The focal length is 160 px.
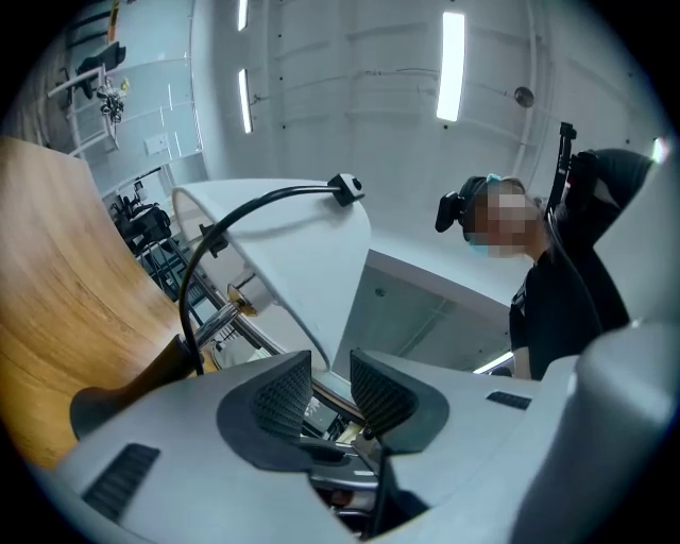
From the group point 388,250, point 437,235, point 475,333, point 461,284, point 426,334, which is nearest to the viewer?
point 461,284

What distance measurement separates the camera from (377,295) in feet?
10.324

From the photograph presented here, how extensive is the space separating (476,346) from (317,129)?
5.255 metres

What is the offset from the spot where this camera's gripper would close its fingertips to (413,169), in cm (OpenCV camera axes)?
(107.8, -154.0, 185.6)

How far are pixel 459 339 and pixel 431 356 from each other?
995mm

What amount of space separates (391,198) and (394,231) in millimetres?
732

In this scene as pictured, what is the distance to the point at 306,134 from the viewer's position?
7.913 feet

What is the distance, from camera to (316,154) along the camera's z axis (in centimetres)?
258.8

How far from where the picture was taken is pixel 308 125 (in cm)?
229.2

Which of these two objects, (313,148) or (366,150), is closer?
(366,150)

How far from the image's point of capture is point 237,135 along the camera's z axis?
2.782 m

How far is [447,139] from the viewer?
146.9 cm

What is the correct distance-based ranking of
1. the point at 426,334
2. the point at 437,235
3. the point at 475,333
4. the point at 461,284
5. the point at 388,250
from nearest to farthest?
the point at 461,284 → the point at 388,250 → the point at 437,235 → the point at 475,333 → the point at 426,334

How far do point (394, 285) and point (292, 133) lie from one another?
3.554 meters

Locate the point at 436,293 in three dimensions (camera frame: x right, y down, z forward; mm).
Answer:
(942, 213, 1406)

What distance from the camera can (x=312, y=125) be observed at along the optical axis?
226.1 centimetres

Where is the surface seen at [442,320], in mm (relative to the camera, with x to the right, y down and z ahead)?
(2024, 949, 2743)

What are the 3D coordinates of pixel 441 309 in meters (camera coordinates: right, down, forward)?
(1.901, 0.703, 2.635)

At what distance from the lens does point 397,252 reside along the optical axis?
1.601 meters

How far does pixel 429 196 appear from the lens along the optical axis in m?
2.041

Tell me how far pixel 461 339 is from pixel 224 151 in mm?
6961

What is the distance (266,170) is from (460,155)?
384.1cm

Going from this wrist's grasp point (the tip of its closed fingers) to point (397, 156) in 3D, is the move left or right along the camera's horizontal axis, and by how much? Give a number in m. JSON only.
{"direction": "right", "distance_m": 0.859}

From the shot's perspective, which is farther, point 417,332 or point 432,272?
point 417,332

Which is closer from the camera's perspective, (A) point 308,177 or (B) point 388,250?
(B) point 388,250

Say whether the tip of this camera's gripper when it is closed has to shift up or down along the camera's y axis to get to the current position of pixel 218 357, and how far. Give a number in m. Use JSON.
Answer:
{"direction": "down", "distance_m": 0.314}

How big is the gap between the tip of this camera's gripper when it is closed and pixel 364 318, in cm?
381.4
